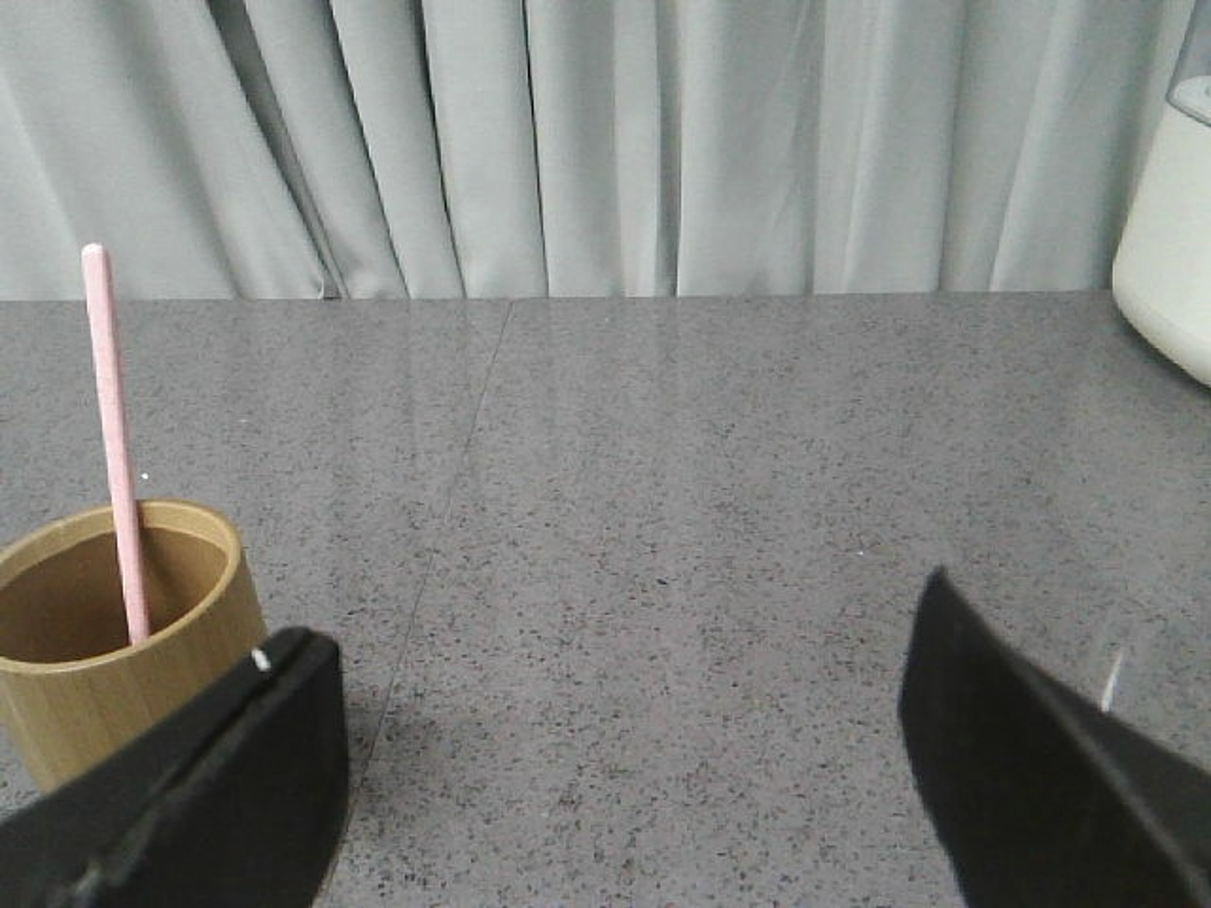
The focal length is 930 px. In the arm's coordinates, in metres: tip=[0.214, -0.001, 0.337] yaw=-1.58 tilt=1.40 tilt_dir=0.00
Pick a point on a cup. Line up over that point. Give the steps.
Cup: pixel (82, 691)
Going straight down, the gripper lands: below the image
Gap right in the image ≈ -0.155 m
Gap up in the image ≈ 0.106 m
Image right, in the arm's axes = (cos(yaw), sin(yaw)) = (cos(-1.58), sin(-1.58)) = (-0.009, -1.000)
Image up, in the arm's axes = (-sin(yaw), cos(yaw)) = (1.000, -0.009)
Move = gap right × image right + gap up × image up = -0.155 × (-0.009, -1.000) + 0.106 × (1.000, -0.009) = (0.107, 0.154) m
Goal = tip + move = (0.214, -0.001) + (0.107, 0.154) = (0.321, 0.153) m
Distance to move = √(0.107² + 0.154²) = 0.188 m
Already lined up (within 0.02 m)? 0.188 ≥ 0.02, so no
